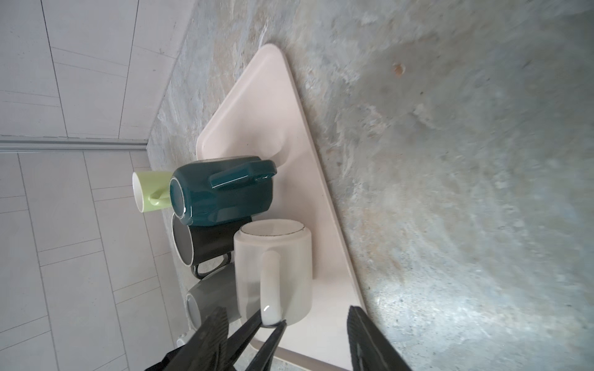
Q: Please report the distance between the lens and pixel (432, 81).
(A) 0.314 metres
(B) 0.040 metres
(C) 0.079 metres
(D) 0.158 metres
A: D
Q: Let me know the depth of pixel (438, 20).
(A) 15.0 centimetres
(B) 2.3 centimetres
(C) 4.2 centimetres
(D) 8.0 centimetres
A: A
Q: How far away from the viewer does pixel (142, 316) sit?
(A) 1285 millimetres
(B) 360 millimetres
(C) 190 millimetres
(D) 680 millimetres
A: D
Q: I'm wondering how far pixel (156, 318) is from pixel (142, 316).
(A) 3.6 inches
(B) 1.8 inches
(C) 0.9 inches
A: B
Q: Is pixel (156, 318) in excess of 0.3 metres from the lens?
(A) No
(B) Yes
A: B
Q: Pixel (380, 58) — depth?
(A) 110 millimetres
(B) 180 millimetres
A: B
